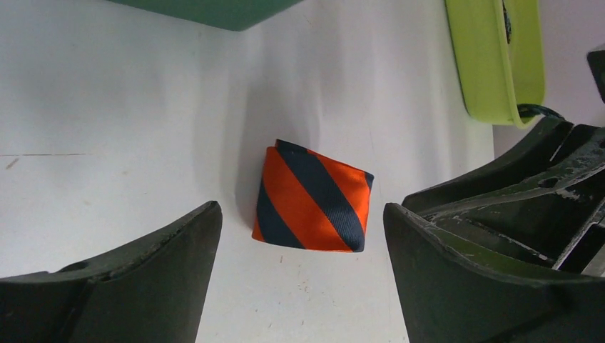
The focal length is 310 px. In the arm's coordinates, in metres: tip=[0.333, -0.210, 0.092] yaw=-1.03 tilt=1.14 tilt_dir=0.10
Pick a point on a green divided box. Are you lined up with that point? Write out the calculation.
Green divided box: at (232, 14)
Going straight down, the gripper lands at: (215, 204)
Gap right in the picture ≈ -0.009 m (measured parallel to the ground, though from here the point appears right of the landing spot)
Gap up in the picture ≈ 0.120 m
Picture right, in the arm's axes = (cos(yaw), sin(yaw)) = (cos(-1.03), sin(-1.03)) = (0.515, -0.857)
Picture up, in the arm's axes = (-sin(yaw), cos(yaw)) = (0.857, 0.515)
Move = gap right × picture right + gap up × picture up = -0.009 × (0.515, -0.857) + 0.120 × (0.857, 0.515) = (0.098, 0.070) m
Goal = tip + move = (0.333, -0.210) + (0.098, 0.070) = (0.431, -0.140) m
Distance to move = √(0.098² + 0.070²) = 0.120 m
Lined up (within 0.02 m)? 0.120 ≥ 0.02, so no
